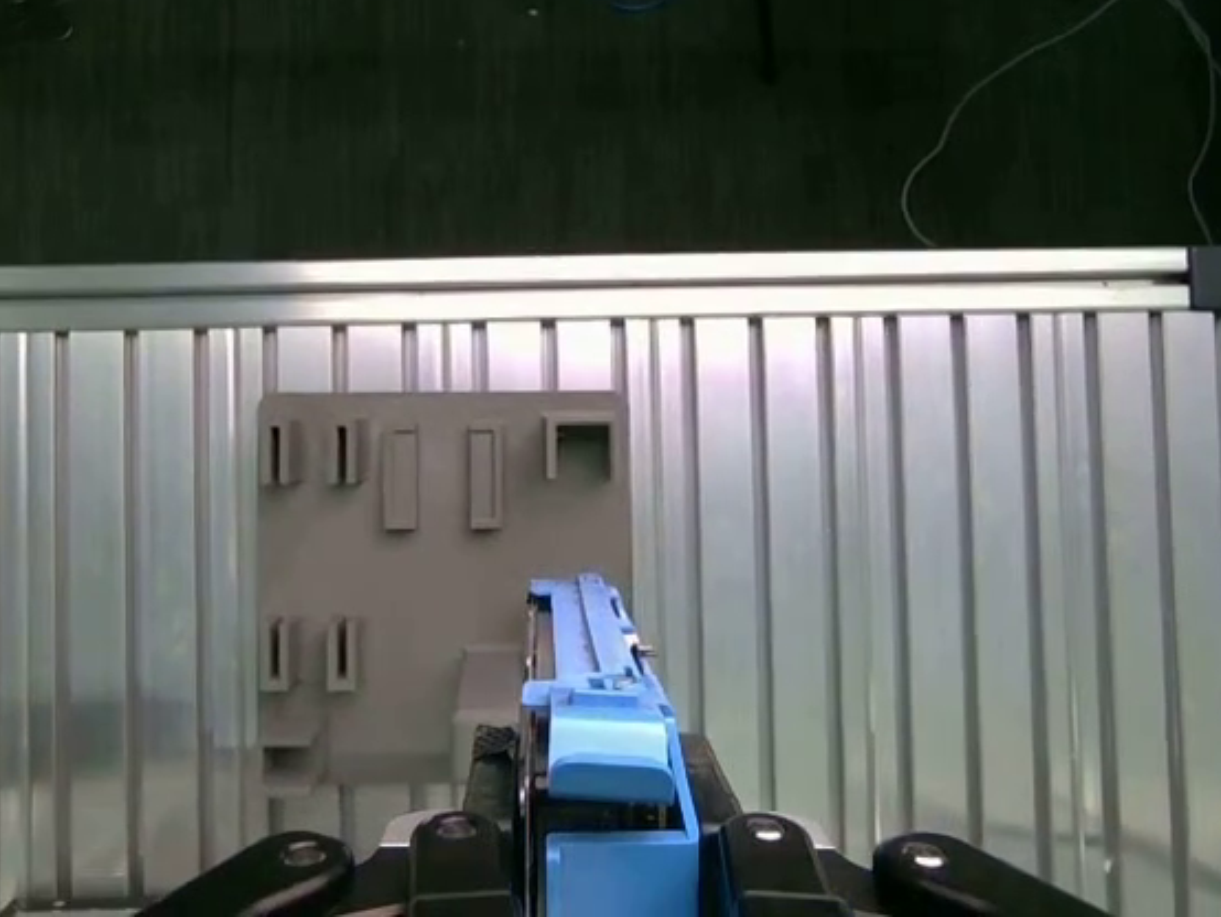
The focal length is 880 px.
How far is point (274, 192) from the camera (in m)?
1.315
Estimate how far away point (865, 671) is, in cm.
50.1
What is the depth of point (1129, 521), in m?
0.508
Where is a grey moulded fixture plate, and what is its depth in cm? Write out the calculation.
Position in the image: (411, 523)
Opposite edges: (445, 393), (445, 779)
Apparent size = 779 - 393 = 386 px
Real size: about 21.5 cm
Distance from the camera = focal length * real size / apparent size = 880 * 21.5 / 386 = 49.0 cm
